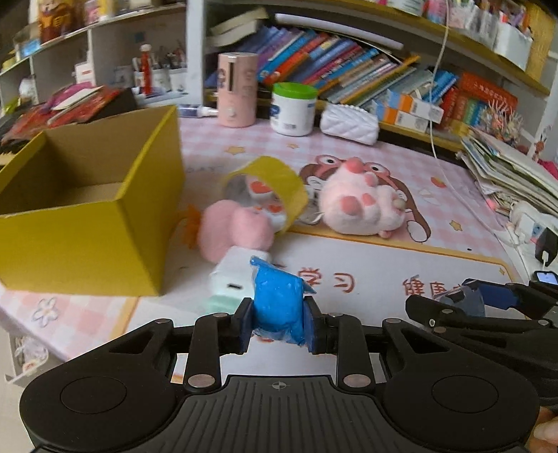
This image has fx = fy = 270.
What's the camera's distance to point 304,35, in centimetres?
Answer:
51.7 centimetres
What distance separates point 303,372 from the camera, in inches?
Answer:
7.6 inches
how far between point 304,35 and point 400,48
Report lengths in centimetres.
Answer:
23.3 centimetres
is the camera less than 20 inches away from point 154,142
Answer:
yes
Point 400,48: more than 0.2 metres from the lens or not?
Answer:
yes
